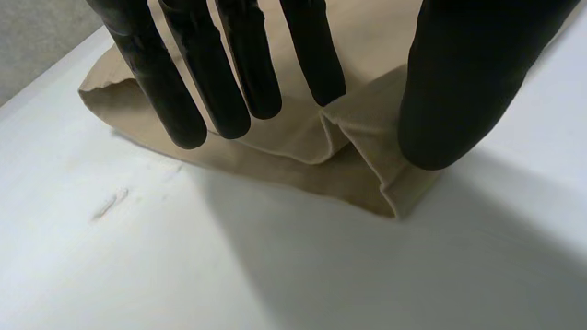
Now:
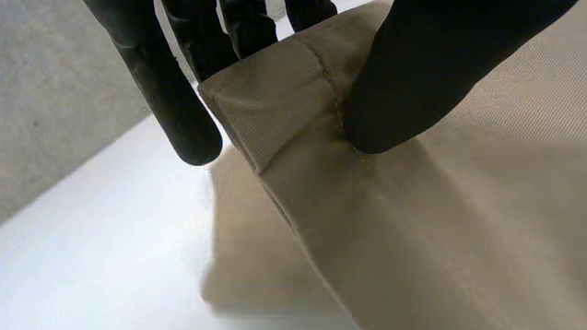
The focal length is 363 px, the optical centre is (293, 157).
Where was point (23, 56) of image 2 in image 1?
out of view
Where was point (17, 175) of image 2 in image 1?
[66, 13]
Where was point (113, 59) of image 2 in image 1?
out of view
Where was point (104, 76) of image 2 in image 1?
out of view
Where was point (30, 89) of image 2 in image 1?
out of view
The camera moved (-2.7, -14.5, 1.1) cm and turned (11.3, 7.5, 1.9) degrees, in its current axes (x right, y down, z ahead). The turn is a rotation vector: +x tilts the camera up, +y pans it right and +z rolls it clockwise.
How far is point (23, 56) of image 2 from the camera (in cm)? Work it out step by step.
In image 1: out of view, so can't triangulate
Depth ~ 55.8 cm
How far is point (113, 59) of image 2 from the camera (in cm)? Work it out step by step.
In image 1: out of view, so can't triangulate
Depth ~ 63.3 cm
